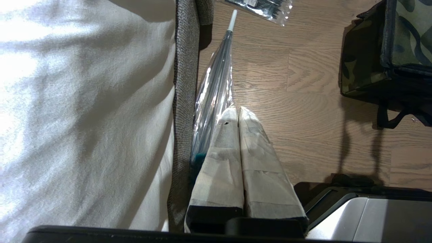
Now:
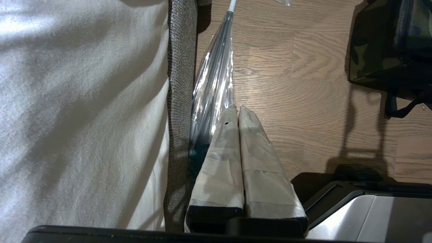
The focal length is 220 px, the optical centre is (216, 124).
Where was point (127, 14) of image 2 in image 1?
[145, 27]
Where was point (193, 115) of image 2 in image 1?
[194, 126]
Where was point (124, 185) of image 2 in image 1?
[138, 169]
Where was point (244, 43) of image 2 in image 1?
[243, 59]
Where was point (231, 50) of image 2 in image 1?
[231, 66]
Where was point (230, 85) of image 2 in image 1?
[229, 98]
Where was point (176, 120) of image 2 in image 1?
[180, 125]
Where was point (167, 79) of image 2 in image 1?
[173, 86]
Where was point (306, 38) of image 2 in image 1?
[300, 55]
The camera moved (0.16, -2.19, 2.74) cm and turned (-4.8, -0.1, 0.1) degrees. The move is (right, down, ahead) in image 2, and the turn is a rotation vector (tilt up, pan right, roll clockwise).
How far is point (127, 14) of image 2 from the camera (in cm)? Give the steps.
In image 1: (145, 27)
Lens distortion: small
Without the rotation = (145, 27) rotated by (4.8, 0.1, -0.1) degrees = (142, 4)
Disparity in x = 142 − 127 = 15 px
Pixels from centre = 142 − 216 = -74 px
Depth = (focal length × move right − pixels from centre × move ahead) ÷ disparity = (220 × 0.16 − (-74) × 2.74) ÷ 15 = (35.2 − (-202.76)) ÷ 15 = 237.96 ÷ 15 = 15.9 cm
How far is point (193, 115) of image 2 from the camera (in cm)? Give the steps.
In image 1: (194, 126)
Lens distortion: small
Without the rotation = (194, 126) rotated by (4.8, 0.1, -0.1) degrees = (194, 108)
Disparity in y = 108 − 115 = -7 px, too small to triangulate
Estimated depth ≈ 56.3 cm
